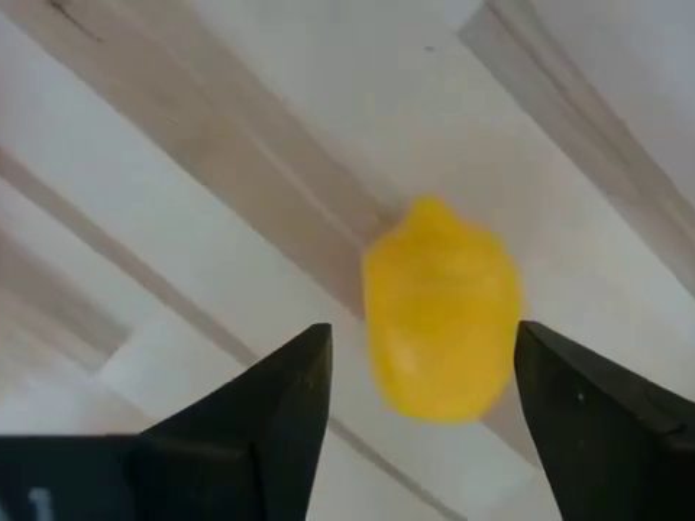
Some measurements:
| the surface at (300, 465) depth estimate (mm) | 79 |
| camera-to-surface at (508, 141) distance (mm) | 155 |
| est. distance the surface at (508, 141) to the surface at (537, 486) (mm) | 149 |
